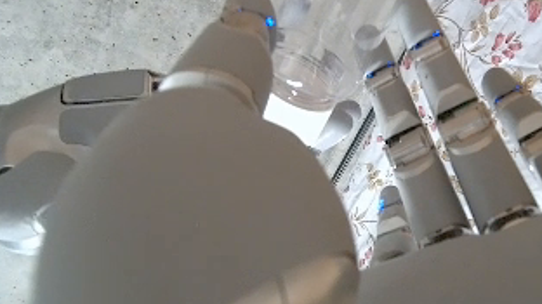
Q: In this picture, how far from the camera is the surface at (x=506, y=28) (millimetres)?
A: 586 millimetres.
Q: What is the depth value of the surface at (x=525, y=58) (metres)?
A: 0.549 metres.
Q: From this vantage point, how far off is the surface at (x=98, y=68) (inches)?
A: 30.5 inches.
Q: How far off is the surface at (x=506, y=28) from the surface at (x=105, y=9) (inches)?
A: 26.6 inches.
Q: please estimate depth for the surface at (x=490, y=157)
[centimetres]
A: 9.8 centimetres.
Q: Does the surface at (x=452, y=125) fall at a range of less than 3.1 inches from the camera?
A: No.
